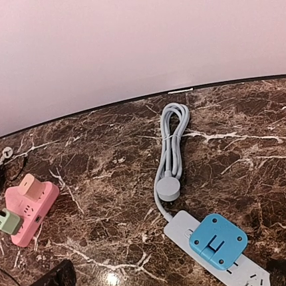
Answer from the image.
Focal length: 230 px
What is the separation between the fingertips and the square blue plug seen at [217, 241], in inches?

About 7.3 inches.

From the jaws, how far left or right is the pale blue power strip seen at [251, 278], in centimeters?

It comes to 9.7 centimeters right.

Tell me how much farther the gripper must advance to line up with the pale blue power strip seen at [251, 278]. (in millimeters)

Roughly 95 millimeters ahead of the tips.

